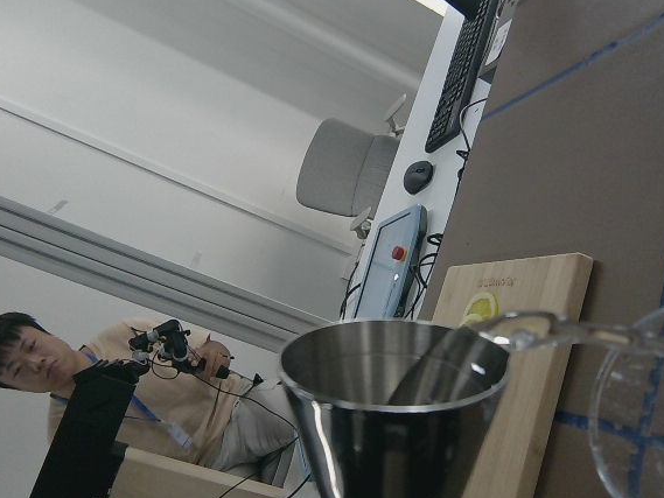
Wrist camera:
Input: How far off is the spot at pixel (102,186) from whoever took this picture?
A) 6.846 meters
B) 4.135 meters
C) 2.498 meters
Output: C) 2.498 meters
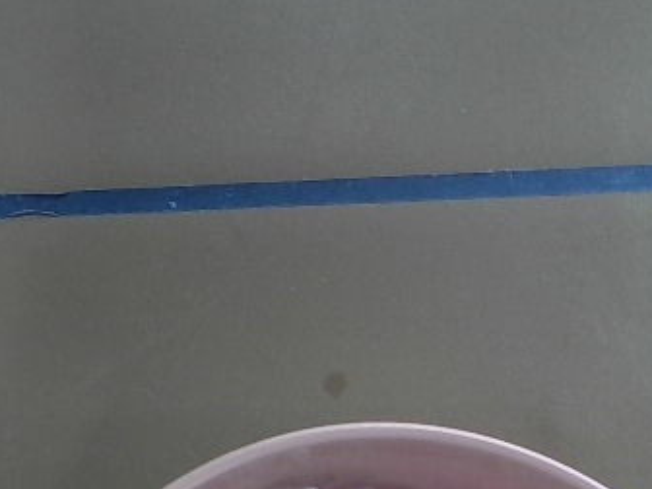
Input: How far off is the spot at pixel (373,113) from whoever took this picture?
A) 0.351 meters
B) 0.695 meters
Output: A) 0.351 meters
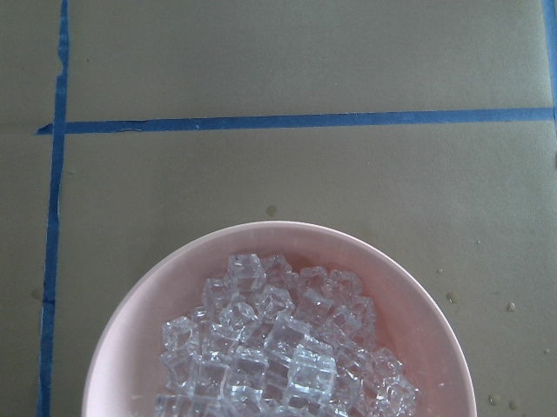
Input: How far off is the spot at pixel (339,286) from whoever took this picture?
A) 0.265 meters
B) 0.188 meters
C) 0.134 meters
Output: A) 0.265 meters
